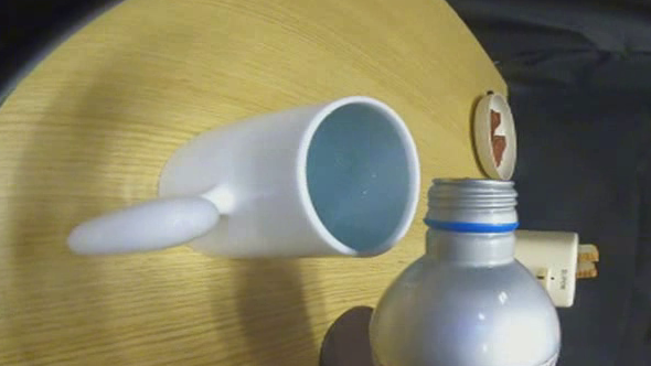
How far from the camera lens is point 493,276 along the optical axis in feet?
0.30

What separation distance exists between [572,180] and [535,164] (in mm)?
108

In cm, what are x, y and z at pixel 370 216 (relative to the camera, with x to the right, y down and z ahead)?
(2.3, 2.0, 18.0)

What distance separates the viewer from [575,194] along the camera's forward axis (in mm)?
696

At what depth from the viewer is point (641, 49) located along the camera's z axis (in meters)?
0.65

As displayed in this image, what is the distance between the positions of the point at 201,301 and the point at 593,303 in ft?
2.58

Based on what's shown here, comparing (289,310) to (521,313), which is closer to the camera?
(521,313)

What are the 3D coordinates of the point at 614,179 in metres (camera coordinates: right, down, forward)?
(0.663, -0.054, 0.644)

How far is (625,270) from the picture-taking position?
549mm

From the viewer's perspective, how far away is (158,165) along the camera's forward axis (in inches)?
6.98

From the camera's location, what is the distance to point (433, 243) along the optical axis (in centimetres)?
10.5

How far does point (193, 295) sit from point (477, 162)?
1.707ft

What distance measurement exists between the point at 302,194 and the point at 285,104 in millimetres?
147

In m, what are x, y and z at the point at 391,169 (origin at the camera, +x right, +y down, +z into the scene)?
(0.034, -0.008, 0.184)

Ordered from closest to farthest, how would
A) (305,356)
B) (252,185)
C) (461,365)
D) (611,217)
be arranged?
1. (461,365)
2. (252,185)
3. (305,356)
4. (611,217)

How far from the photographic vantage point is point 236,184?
0.14 meters

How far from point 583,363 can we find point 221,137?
32.92 inches

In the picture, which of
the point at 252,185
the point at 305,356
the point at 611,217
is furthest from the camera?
the point at 611,217

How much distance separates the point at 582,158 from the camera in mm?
717

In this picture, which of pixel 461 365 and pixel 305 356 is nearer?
pixel 461 365

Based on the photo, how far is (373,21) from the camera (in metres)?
0.36

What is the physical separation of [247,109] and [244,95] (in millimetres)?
12
